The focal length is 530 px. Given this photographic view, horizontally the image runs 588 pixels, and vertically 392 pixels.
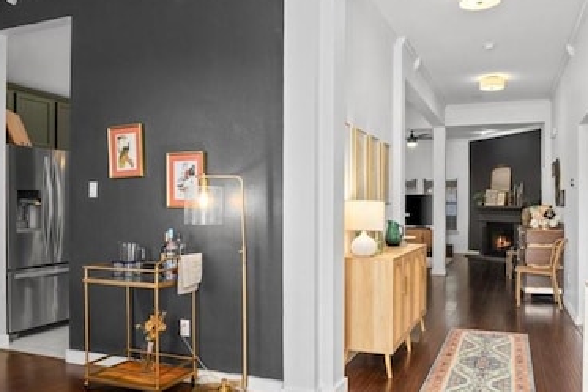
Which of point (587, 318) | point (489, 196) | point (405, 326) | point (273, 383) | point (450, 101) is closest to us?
point (587, 318)

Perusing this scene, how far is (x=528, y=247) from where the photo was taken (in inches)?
268

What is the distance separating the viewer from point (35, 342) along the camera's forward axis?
4.88 metres

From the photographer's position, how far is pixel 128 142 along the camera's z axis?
4058mm

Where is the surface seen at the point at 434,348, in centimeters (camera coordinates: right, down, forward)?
(125, 137, 459)

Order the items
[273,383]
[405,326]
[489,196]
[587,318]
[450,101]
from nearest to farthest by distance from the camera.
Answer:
[587,318]
[273,383]
[405,326]
[450,101]
[489,196]

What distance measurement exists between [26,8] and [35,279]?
245cm

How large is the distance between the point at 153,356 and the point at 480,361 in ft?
8.42

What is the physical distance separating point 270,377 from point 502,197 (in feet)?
31.9

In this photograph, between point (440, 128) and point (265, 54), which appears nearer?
point (265, 54)

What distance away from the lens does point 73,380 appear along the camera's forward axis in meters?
3.83

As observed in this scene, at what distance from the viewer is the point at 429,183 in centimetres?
1338

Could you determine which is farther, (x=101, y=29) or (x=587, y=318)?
(x=101, y=29)

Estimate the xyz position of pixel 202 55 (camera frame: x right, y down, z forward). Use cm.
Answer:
(-65, -99, 382)

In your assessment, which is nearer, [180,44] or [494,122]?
[180,44]

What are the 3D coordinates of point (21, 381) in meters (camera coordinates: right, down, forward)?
(-1.98, 1.36, 3.80)

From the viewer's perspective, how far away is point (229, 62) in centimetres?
371

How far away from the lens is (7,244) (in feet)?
15.7

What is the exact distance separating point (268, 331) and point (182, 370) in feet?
2.19

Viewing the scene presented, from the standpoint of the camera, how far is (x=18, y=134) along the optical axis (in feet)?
17.5

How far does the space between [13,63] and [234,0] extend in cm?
311

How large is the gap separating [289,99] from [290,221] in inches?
30.7

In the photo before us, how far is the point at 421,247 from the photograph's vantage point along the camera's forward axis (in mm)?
4872
